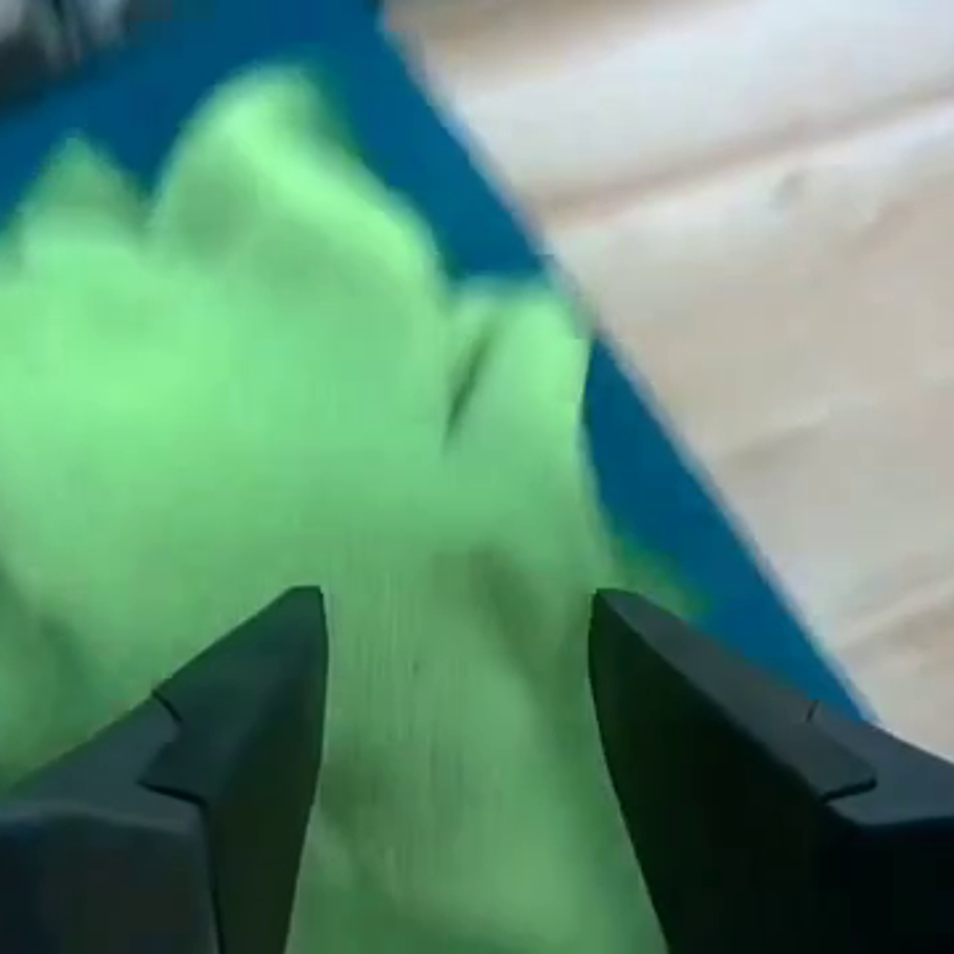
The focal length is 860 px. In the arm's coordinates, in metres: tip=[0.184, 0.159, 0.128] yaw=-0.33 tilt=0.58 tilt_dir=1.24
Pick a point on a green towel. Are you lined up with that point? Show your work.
Green towel: pixel (200, 412)
Going straight down, the gripper lands at: (445, 650)
Gap right in the picture: about -0.047 m
Gap up in the picture: about 0.045 m
Picture right, in the arm's axes = (cos(yaw), sin(yaw)) = (cos(-0.33), sin(-0.33)) = (0.946, -0.324)
Picture up, in the arm's axes = (-sin(yaw), cos(yaw)) = (0.324, 0.946)
Move = gap right * picture right + gap up * picture up = -0.047 * (0.946, -0.324) + 0.045 * (0.324, 0.946) = (-0.030, 0.058) m
New position = tip + move = (0.184, 0.159) + (-0.030, 0.058) = (0.154, 0.217) m
Distance to move = sqrt((-0.030)^2 + 0.058^2) = 0.065 m
Lined up (within 0.02 m)? 0.065 >= 0.02, so no
